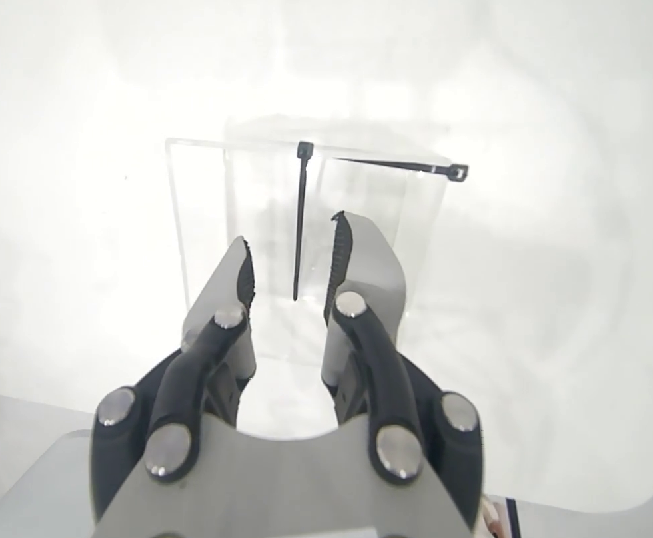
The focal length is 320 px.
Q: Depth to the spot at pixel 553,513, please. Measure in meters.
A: ~1.419 m
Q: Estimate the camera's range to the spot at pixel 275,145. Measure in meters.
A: ~0.129 m
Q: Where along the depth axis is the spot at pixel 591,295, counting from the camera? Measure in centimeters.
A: ~15.4 cm
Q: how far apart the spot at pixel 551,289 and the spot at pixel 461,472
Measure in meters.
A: ~0.122 m
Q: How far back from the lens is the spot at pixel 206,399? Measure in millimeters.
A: ~66 mm
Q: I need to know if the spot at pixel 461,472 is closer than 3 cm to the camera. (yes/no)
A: no
